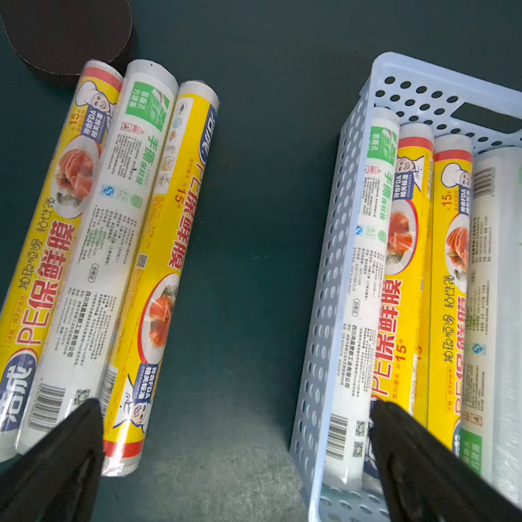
- To get my fingers lined up with the basket at (325, 270), which way and how far do I move sideways?
A. 7 centimetres to the left
B. 7 centimetres to the right
- B
- how much further forward from the gripper tips to the basket at (325, 270)
A. 10 centimetres
B. 16 centimetres
- B
